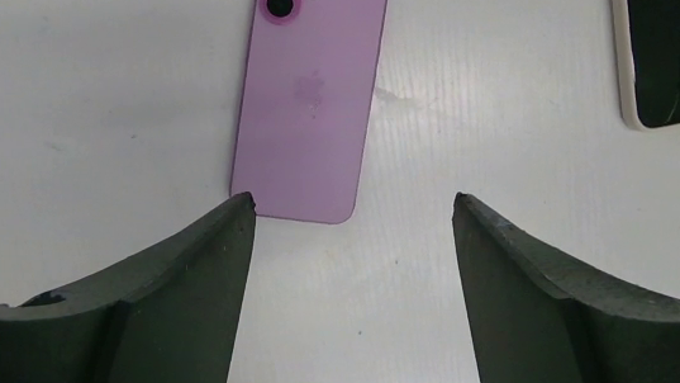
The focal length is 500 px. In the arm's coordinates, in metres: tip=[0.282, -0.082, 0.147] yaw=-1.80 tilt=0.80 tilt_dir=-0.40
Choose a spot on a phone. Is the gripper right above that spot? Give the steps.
Phone: pixel (321, 4)
Going straight down, the gripper lands at: (315, 154)
Error right in the picture ≈ 0.003 m
Error up in the picture ≈ 0.082 m
Picture right, in the arm's axes = (cos(yaw), sin(yaw)) = (cos(-1.80), sin(-1.80)) = (-0.227, -0.974)
Picture up, in the arm's axes = (-sin(yaw), cos(yaw)) = (0.974, -0.227)
Move = error right * picture right + error up * picture up = 0.003 * (-0.227, -0.974) + 0.082 * (0.974, -0.227) = (0.079, -0.022) m
Target = tip + move = (0.282, -0.082) + (0.079, -0.022) = (0.361, -0.104) m
Length of the move = sqrt(0.079^2 + (-0.022)^2) = 0.082 m
Lined up (within 0.02 m)? 0.082 >= 0.02, so no
